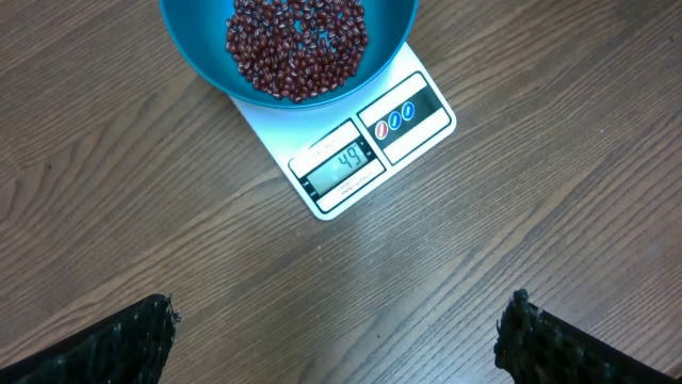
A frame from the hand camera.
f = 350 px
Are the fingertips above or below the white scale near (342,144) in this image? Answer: Below.
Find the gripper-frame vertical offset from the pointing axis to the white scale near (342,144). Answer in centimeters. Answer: 2.2 centimeters down.
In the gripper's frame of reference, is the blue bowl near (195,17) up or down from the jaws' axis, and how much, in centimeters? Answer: 7.7 centimeters up.
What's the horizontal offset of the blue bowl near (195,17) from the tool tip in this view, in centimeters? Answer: 10.7 centimeters left.
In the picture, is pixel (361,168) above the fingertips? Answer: Yes.
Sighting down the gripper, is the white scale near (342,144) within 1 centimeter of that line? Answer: No.
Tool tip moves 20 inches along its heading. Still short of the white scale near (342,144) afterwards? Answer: No.
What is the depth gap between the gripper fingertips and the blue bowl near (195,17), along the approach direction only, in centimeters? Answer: 21.0 centimeters.
